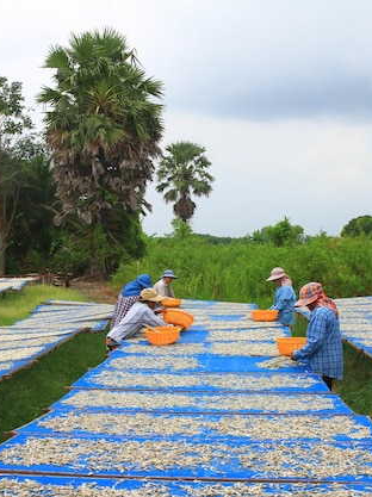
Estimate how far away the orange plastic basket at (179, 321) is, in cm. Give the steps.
Edges: (162, 310), (191, 325)
Real size ≈ 34.3 cm
Apparent size = sqrt((191 - 162)^2 + (325 - 310)^2) = 33 px
Focal length ≈ 600 px
Depth = focal length * real size / apparent size = 600 * 34.3 / 33 = 623.6 cm
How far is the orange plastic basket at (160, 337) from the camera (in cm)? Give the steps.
Edges: (144, 334), (180, 331)
Real size ≈ 31.9 cm
Apparent size = sqrt((180 - 144)^2 + (334 - 331)^2) = 36 px
Depth = focal length * real size / apparent size = 600 * 31.9 / 36 = 531.7 cm
